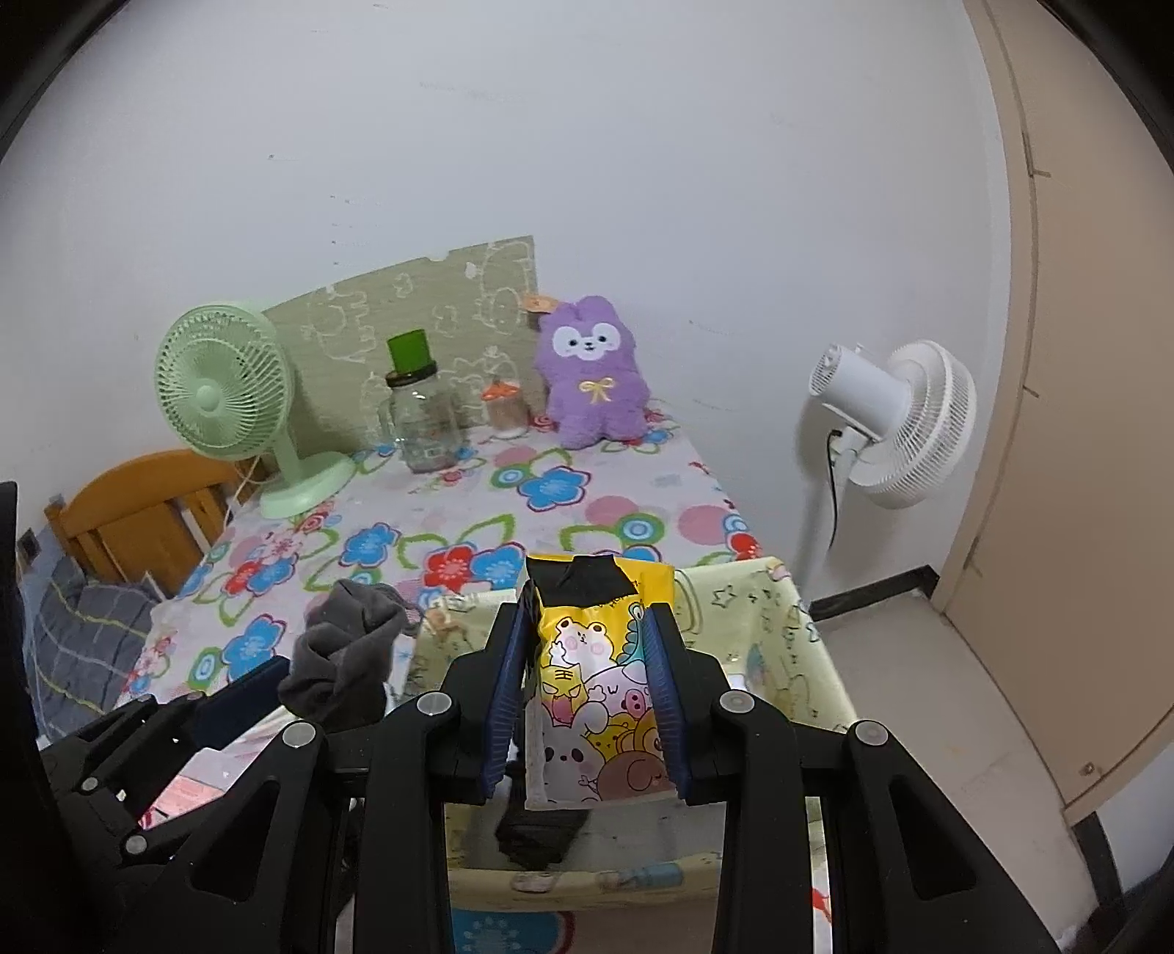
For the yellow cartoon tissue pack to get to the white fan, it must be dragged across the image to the right.
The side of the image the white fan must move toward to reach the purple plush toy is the left.
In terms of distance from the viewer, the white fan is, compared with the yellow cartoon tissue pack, farther.
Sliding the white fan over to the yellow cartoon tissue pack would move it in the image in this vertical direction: down.
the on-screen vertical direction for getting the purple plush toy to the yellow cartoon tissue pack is down
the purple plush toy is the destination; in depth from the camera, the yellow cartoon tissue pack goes farther
